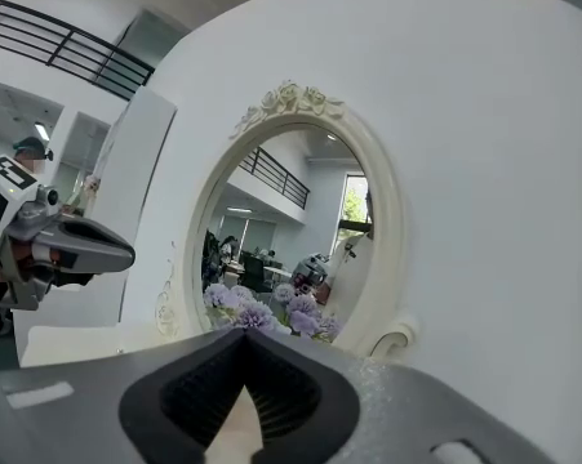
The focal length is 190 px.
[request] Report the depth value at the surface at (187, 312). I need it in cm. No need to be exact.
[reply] 44
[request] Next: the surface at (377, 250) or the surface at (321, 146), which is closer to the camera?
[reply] surface at (377, 250)
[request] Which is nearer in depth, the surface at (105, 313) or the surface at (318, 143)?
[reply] surface at (318, 143)
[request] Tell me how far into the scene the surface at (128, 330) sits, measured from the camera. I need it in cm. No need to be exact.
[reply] 44
